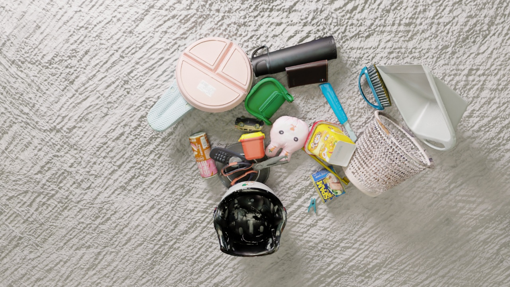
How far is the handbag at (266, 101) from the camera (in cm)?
111.2
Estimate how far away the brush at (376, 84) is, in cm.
109.5
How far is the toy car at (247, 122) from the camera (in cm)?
115.3
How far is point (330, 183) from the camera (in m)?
1.16
